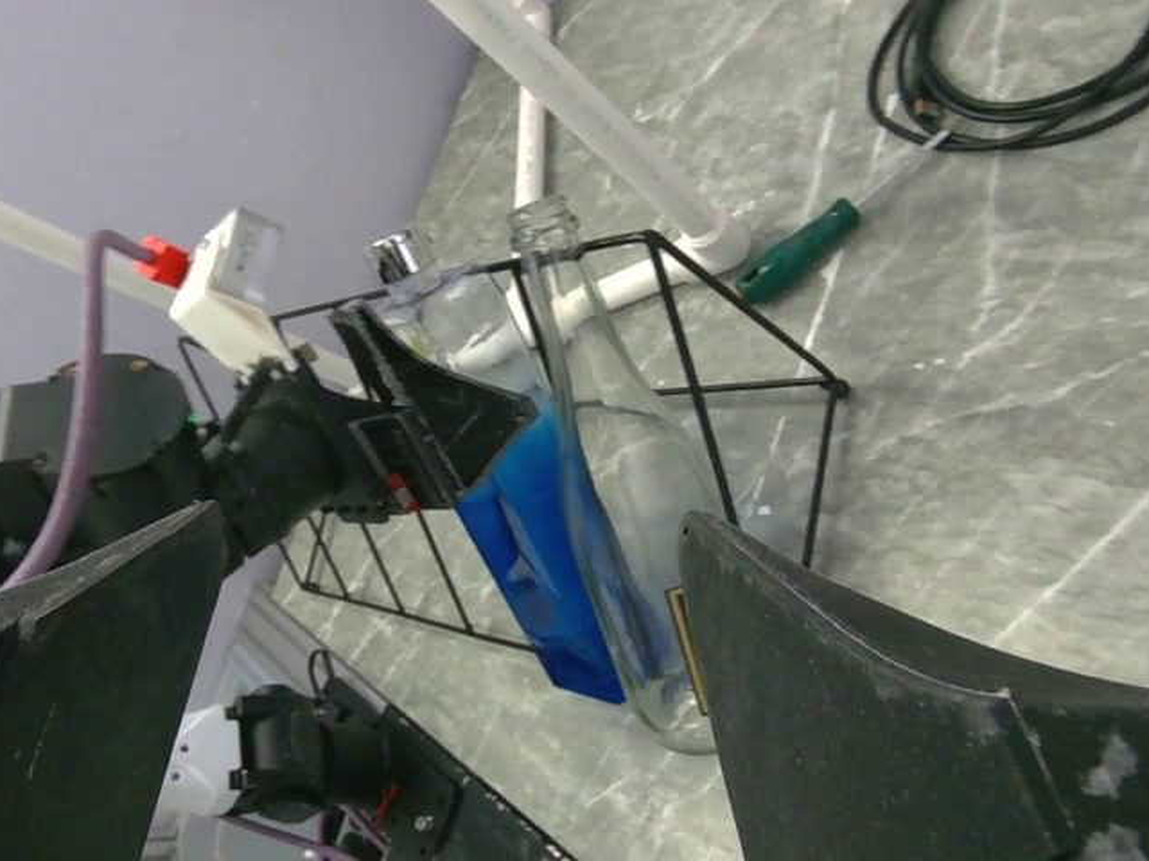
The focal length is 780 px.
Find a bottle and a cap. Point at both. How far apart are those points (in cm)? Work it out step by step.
Bottle: at (640, 470), depth ≈ 37.2 cm
Cap: at (403, 255), depth ≈ 38.6 cm
Offset in the image plane ≈ 15.6 cm
Depth offset = 38.6 - 37.2 = 1.4 cm
Total distance = √(offset in the image plane² + depth offset²) = √(15.6² + 1.4²) = 15.7 cm
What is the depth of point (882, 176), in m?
0.495
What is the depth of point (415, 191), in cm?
90.1
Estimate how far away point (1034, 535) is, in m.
0.382
